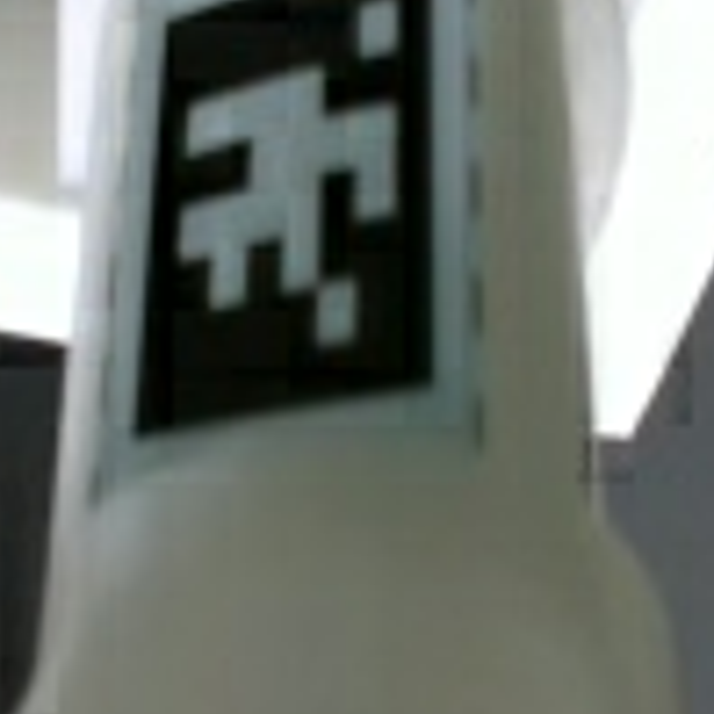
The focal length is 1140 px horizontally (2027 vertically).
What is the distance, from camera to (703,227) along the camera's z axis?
0.18 meters

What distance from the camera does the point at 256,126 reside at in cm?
8.3

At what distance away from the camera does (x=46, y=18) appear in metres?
0.19

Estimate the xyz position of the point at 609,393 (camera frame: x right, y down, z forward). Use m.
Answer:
(0.042, 0.003, 0.197)

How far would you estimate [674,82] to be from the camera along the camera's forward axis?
0.16 m

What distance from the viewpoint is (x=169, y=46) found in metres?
0.09

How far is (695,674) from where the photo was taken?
308 millimetres

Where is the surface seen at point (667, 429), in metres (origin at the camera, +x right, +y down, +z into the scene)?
(0.067, 0.009, 0.257)

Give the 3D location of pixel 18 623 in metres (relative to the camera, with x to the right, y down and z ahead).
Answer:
(-0.089, 0.040, 0.294)

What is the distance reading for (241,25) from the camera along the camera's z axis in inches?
3.40

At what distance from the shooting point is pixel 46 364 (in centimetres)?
24.2

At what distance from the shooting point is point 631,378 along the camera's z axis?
0.639 ft
